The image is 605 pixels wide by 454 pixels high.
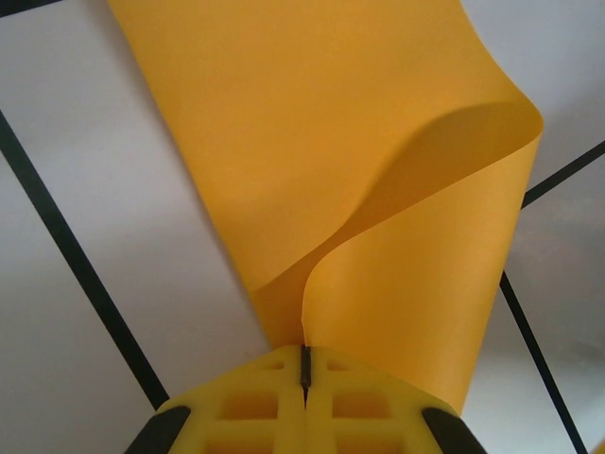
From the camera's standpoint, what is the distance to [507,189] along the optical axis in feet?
0.33

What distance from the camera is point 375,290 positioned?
3.73 inches

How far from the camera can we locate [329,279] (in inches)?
3.66

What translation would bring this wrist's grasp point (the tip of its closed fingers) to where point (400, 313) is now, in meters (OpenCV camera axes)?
(0.024, -0.013, 0.001)

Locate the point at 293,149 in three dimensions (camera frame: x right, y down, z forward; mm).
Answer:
(-2, -20, 94)

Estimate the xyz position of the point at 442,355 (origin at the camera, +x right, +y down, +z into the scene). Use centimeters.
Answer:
(3.7, 3.3, 9.6)

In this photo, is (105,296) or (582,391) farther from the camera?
(582,391)

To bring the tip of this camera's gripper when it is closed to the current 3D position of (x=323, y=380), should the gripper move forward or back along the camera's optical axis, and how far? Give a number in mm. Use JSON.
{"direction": "back", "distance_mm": 20}

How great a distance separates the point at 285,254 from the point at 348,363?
29 millimetres

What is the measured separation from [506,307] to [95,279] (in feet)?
0.38

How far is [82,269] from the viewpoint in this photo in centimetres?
8.2

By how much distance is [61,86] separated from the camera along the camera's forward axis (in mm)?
82

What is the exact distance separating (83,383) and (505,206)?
0.11 meters

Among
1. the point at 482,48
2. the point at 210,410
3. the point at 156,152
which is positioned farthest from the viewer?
the point at 482,48

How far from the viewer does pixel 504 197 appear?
99mm

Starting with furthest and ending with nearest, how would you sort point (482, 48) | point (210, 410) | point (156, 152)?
point (482, 48)
point (156, 152)
point (210, 410)

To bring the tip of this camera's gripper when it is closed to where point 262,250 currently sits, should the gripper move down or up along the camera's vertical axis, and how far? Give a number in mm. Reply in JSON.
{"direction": "up", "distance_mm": 29}

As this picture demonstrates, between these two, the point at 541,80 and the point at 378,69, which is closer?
the point at 378,69

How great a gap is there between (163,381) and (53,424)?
2.3cm

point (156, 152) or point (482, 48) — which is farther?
point (482, 48)

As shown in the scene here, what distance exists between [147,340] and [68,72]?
0.06 meters

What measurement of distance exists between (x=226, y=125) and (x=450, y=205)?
0.200 ft

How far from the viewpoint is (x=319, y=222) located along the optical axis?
0.311 ft

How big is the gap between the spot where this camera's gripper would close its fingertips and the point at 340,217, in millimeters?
38

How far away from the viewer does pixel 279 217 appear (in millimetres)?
93

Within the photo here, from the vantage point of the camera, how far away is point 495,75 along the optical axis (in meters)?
0.11

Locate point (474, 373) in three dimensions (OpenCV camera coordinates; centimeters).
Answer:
(5.2, 4.3, 11.2)
